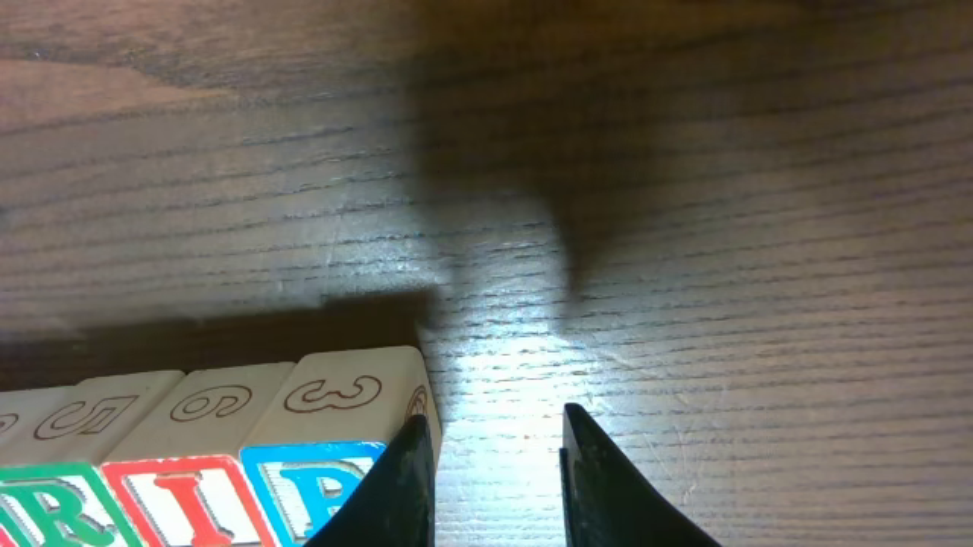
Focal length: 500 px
> To point the jaws dead-on at the wooden cube at [63, 511], how much should they move horizontally and vertically in the gripper's frame?
A: 8 centimeters right, 1 centimeter down
B: 8 centimeters left, 1 centimeter down
B
> Must the end effector translate rightward to align with the block at [353, 392]?
A: Yes
B: No
B
